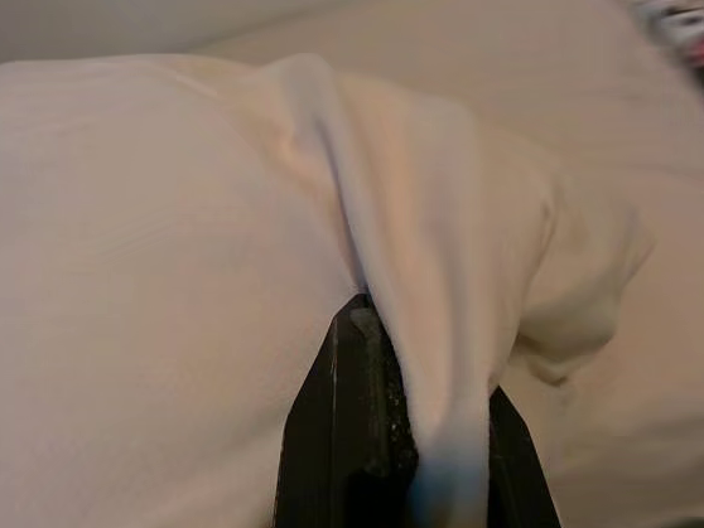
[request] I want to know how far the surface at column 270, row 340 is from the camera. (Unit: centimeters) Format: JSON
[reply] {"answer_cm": 9.8}
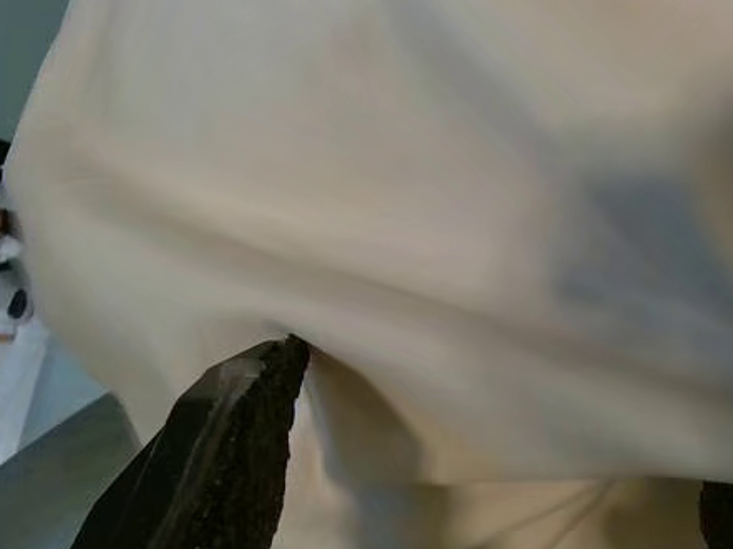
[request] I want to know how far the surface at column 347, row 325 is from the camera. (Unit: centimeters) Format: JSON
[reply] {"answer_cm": 10.3}
